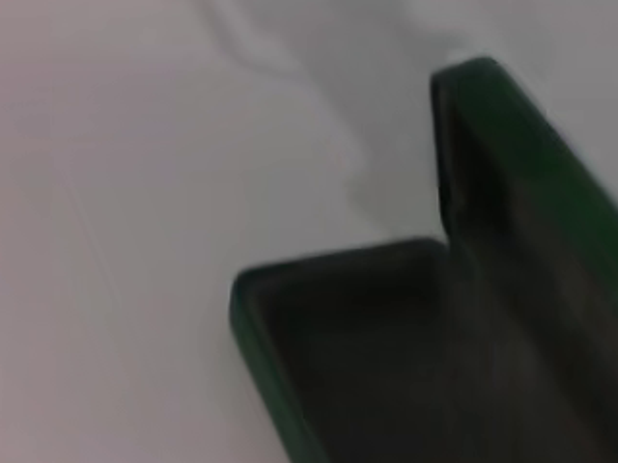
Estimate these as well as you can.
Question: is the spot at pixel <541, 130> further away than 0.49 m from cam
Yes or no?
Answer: No.

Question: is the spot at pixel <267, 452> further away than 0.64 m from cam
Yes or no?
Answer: No.

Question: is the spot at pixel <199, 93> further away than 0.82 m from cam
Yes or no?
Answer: No.

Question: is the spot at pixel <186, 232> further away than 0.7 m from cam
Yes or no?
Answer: No.

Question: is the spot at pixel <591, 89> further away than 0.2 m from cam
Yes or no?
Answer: Yes.

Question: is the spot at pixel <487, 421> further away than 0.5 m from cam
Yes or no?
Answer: No.

